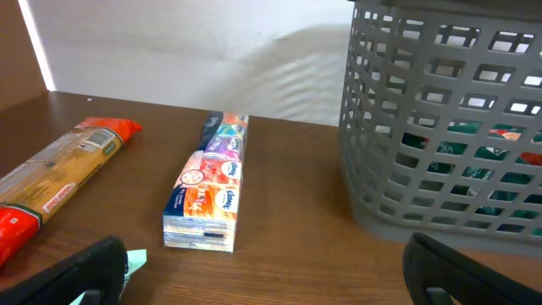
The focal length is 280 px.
> Find the left/right offset of the container at (440, 144) relative to the tips of the gripper.
right: 157 millimetres
> Along the approach direction, how far must the gripper still advance to reach the tissue pack at (212, 191)?
~181 millimetres
> Which way, and how far, should the hand shift sideways to be centered on the tissue pack at (212, 191)?
left: 64 millimetres
> Distance the end effector must still advance to come level with the container at (440, 144)?
~161 millimetres
